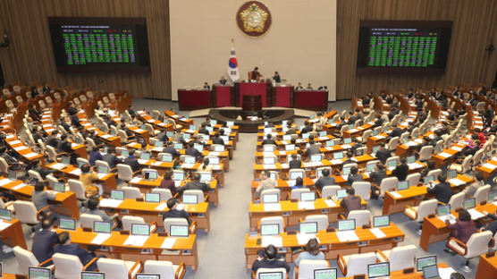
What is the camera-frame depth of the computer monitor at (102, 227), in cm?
718.0
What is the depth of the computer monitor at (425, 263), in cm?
580.1
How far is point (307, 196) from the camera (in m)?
8.492
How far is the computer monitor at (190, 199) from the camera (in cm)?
843.8
